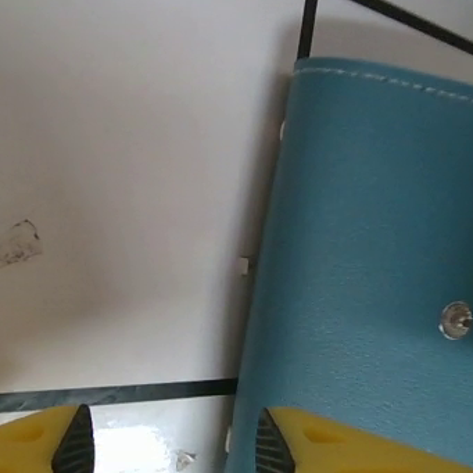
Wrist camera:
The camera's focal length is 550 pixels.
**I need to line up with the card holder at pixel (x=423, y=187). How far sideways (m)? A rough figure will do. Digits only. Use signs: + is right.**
+0.06

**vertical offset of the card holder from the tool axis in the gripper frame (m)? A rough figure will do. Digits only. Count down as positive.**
-0.03

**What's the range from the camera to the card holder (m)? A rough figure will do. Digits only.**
0.12

